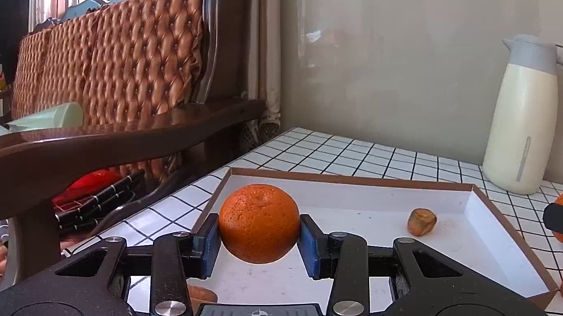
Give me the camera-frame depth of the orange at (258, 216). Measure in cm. 12.5
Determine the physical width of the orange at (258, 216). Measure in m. 0.035
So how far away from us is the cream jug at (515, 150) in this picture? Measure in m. 0.363
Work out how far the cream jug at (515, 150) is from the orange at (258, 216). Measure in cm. 48.0
